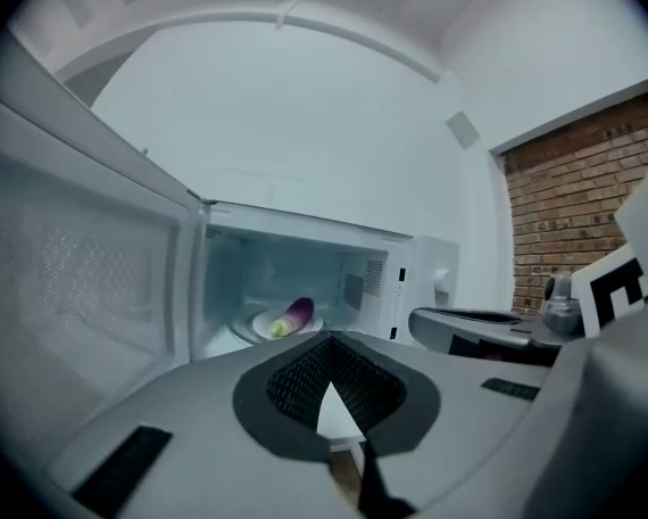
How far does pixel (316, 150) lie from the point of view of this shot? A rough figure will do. That's 57 centimeters.
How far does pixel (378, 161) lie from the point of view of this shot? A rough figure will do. That's 63 centimeters.
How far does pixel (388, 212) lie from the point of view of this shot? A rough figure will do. That's 63 centimeters.
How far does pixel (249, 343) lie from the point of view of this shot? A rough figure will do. That's 24 centimeters.
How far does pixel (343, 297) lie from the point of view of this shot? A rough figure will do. That's 44 centimeters.
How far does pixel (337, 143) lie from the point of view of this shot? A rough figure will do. That's 59 centimeters.
